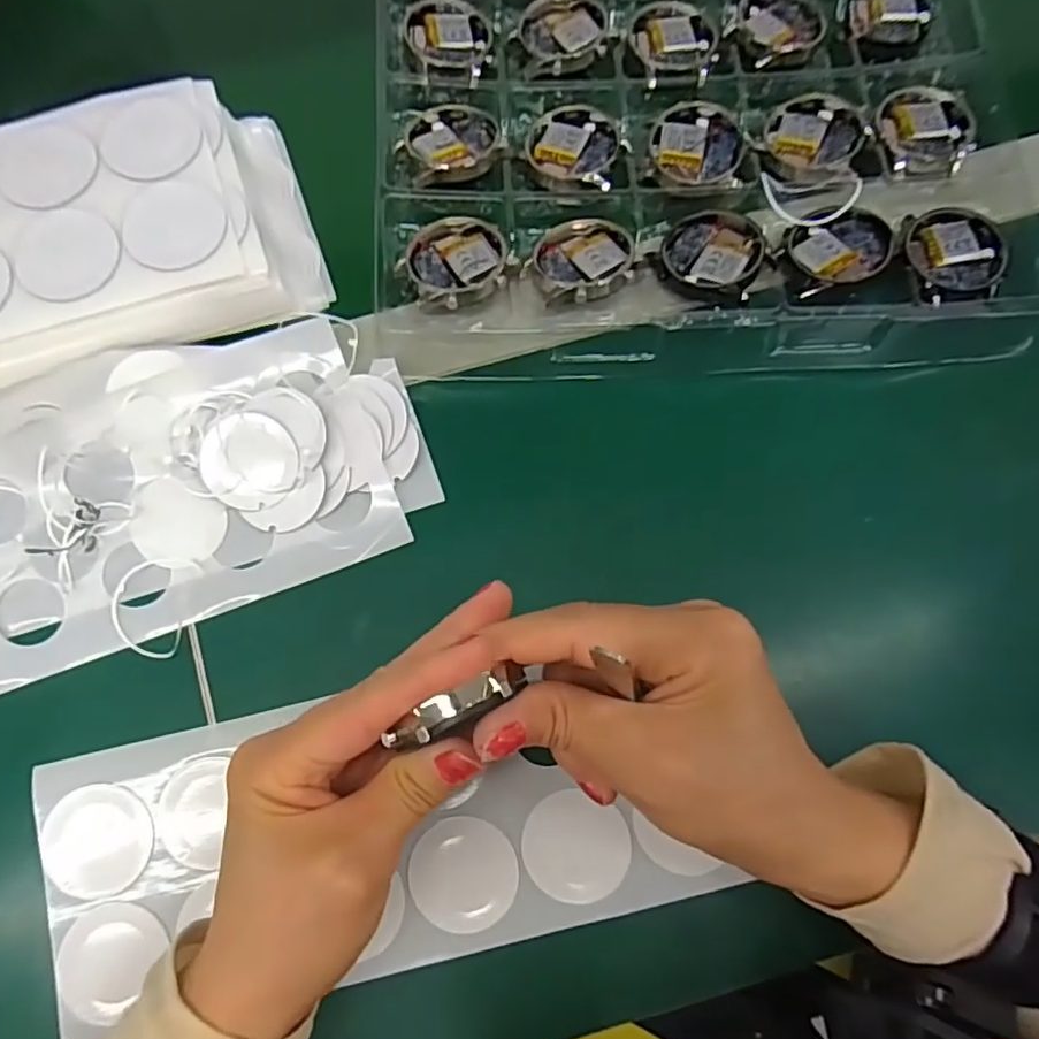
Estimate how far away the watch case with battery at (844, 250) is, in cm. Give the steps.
Endpoints: (785, 270), (894, 236)
Actual size ≈ 5.2 cm
Size in pixels = sqrt((894 - 785)^2 + (270 - 236)^2) = 114 px
Focal length ≈ 680 px
Depth = focal length * actual size / size in pixels = 680 * 5.2 / 114 = 31.0 cm
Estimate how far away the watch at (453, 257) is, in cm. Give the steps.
Endpoints: (396, 263), (509, 264)
Actual size ≈ 5.2 cm
Size in pixels = sqrt((509 - 396)^2 + (264 - 263)^2) = 113 px
Depth = focal length * actual size / size in pixels = 680 * 5.2 / 113 = 31.3 cm
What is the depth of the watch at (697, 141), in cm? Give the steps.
Endpoints: (648, 146), (748, 146)
Actual size ≈ 4.8 cm
Size in pixels = 748 - 648 = 100 px
Depth = focal length * actual size / size in pixels = 680 * 4.8 / 100 = 32.6 cm
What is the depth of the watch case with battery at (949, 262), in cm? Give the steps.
Endpoints: (902, 253), (1007, 253)
Actual size ≈ 4.8 cm
Size in pixels = 1007 - 902 = 105 px
Depth = focal length * actual size / size in pixels = 680 * 4.8 / 105 = 31.1 cm
